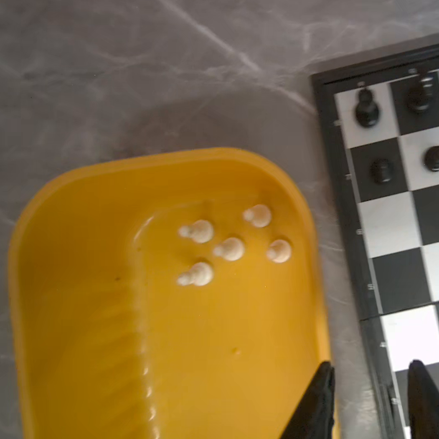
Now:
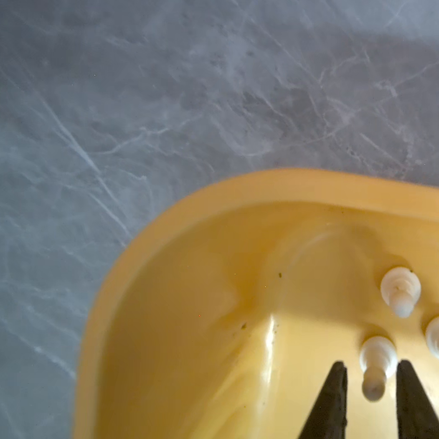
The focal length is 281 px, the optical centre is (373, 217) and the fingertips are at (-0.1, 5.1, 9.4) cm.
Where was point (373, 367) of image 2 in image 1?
[196, 279]
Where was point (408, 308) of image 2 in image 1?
[202, 236]
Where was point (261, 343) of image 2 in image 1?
[135, 290]
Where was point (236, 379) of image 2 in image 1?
[121, 312]
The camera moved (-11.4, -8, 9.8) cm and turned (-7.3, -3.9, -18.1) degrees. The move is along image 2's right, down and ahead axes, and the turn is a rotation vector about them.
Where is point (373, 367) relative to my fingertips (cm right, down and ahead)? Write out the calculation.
Match in image 1: (196, 279)
Lens distortion: small
With the camera's turn undone = (196, 279) rotated by (7.3, 3.9, 18.1) degrees = (218, 189)
Parallax in y = 189 - 367 = -178 px
Pixels from centre = 189 - 217 = -28 px
Depth = (focal length × move down - pixels from centre × move ahead) / parallax = (281 × (-8) - (-28) × 9.8) / (-178) = (-2248 - (-274.4)) / (-178) = -1973.6 / (-178) = 11.1 cm
Right of the camera ≈ 0.0 cm
Down from the camera ≈ 5.5 cm
From the fingertips = (right, down, depth) - fingertips = (0.0, 5.5, 11.1) - (-0.1, 5.1, 9.4) = (0.1, 0.4, 1.7) cm
Between the fingers? maybe
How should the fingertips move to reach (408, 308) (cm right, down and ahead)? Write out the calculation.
Match in image 1: (202, 236)
Lens distortion: small
With the camera's turn undone = (202, 236) rotated by (7.3, 3.9, 18.1) degrees = (233, 151)
Parallax in x = 233 - 408 = -175 px
Pixels from centre = 233 - 373 = -140 px
Depth = (focal length × move right - pixels from centre × move ahead) / parallax = (281 × (-11.4) - (-140) × 9.8) / (-175) = (-3203.4 - (-1372)) / (-175) = -1831.4 / (-175) = 10.5 cm
Right of the camera ≈ 1.3 cm
Down from the camera ≈ 3.2 cm
From the fingertips = (right, down, depth) - fingertips = (1.3, 3.2, 10.5) - (-0.1, 5.1, 9.4) = (1.4, -1.9, 1.1) cm
Between the fingers? no
